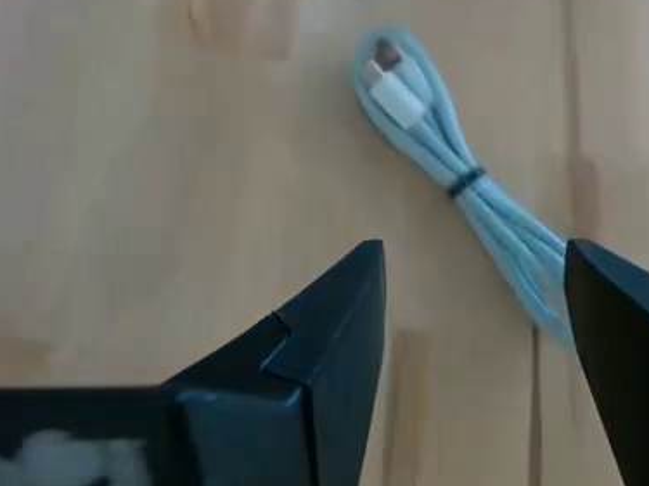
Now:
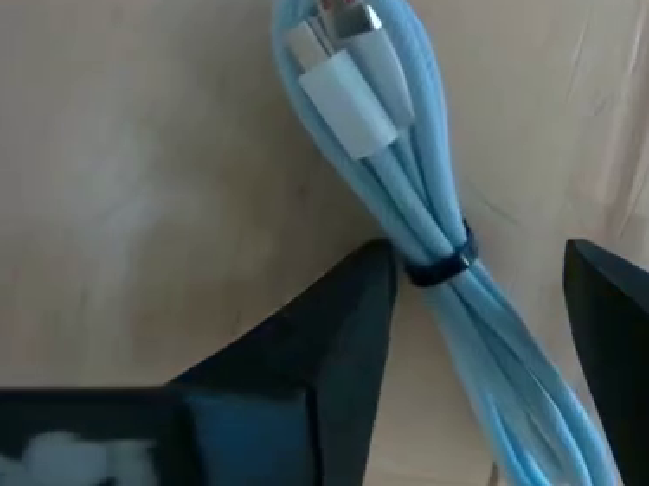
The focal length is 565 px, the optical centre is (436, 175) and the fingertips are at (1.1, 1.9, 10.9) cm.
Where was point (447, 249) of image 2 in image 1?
[465, 169]
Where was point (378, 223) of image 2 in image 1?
[422, 168]
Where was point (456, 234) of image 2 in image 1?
[469, 163]
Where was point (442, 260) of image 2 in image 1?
[463, 175]
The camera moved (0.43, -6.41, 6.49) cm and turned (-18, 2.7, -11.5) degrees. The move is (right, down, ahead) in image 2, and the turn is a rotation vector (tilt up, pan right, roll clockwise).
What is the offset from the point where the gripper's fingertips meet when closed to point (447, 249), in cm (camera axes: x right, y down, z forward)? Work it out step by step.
Same point in image 1: (465, 169)
Lens distortion: small
Without the rotation = (465, 169) rotated by (18, -2.7, 11.5) degrees = (458, -10)
Parallax in y = -10 - 249 = -259 px
Pixels from centre = -10 - 175 = -185 px
Depth = (focal length * move down - pixels from centre * move ahead) / parallax = (565 * (-6.41) - (-185) * 6.49) / (-259) = (-3621.65 - (-1200.65)) / (-259) = -2421 / (-259) = 9.3 cm
Right of the camera = (x - centre x) * depth / focal length = (447 - 436) * 9.3 / 565 = 0.2 cm
Down from the camera = (y - centre y) * depth / focal length = (249 - 175) * 9.3 / 565 = 1.2 cm
From the fingertips = (right, down, depth) - fingertips = (0.2, 1.2, 9.3) - (1.1, 1.9, 10.9) = (-0.9, -0.7, -1.6) cm
Between the fingers? maybe
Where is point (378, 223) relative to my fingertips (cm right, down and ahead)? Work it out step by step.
Same point in image 1: (422, 168)
Lens distortion: small
Without the rotation = (422, 168) rotated by (18, -2.7, 11.5) degrees = (414, -21)
Parallax in y = -21 - 223 = -244 px
Pixels from centre = -21 - 175 = -196 px
Depth = (focal length * move down - pixels from centre * move ahead) / parallax = (565 * (-6.41) - (-196) * 6.49) / (-244) = (-3621.65 - (-1272.04)) / (-244) = -2349.61 / (-244) = 9.6 cm
Right of the camera = (x - centre x) * depth / focal length = (378 - 436) * 9.6 / 565 = -1.0 cm
Down from the camera = (y - centre y) * depth / focal length = (223 - 175) * 9.6 / 565 = 0.8 cm
From the fingertips = (right, down, depth) - fingertips = (-1.0, 0.8, 9.6) - (1.1, 1.9, 10.9) = (-2.1, -1.1, -1.3) cm
Between the fingers? maybe
